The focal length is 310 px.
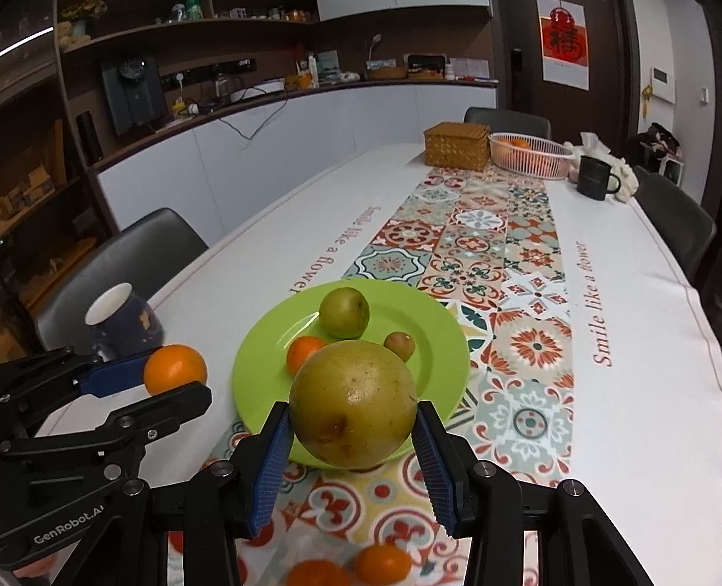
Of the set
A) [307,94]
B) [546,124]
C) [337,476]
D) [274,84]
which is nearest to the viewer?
[337,476]

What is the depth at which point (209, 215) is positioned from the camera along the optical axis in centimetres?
105.7

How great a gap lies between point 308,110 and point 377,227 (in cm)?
125.2

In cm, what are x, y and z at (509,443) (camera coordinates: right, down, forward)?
(12.0, 11.7, 20.9)

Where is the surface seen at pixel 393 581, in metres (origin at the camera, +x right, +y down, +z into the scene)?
(0.021, 0.171, 0.128)

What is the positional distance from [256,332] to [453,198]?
46.1cm

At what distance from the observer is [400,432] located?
10.2cm

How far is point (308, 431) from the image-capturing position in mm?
98

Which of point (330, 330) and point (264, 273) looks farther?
point (264, 273)

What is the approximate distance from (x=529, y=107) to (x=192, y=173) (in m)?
2.040

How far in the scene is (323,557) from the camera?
156 millimetres

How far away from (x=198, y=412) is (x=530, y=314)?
1.092 feet

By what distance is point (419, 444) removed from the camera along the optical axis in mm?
101

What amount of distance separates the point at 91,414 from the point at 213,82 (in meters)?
1.651

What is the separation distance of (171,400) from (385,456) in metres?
0.095

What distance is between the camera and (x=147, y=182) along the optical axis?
0.790m

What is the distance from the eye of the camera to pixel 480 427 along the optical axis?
226 mm

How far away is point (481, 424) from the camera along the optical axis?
0.749 feet

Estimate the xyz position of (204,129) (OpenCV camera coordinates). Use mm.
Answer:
(-552, -606, 928)

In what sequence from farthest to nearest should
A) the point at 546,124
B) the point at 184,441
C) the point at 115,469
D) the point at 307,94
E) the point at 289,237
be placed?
1. the point at 307,94
2. the point at 546,124
3. the point at 289,237
4. the point at 184,441
5. the point at 115,469

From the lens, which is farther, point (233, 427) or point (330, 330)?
point (330, 330)

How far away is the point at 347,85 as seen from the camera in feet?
5.345

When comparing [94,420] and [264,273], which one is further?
[264,273]
